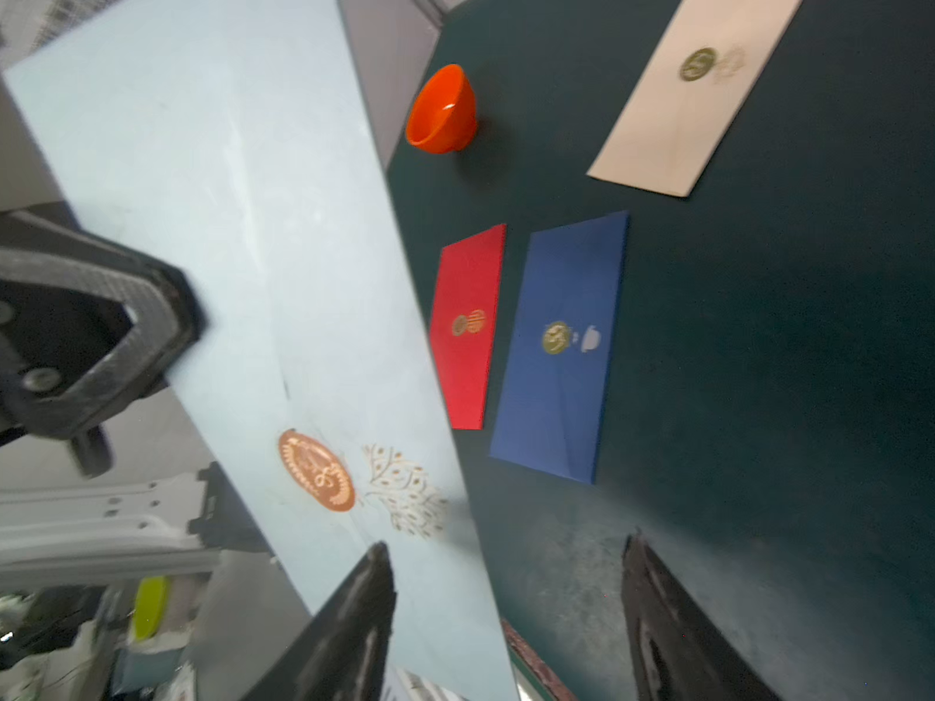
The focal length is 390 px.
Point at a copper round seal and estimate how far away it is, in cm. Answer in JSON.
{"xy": [315, 468], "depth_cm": 13.0}
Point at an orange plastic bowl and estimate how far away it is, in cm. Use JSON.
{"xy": [444, 110], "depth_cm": 55.2}
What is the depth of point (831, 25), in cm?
28.2
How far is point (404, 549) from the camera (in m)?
0.131
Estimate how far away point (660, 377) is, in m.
0.290
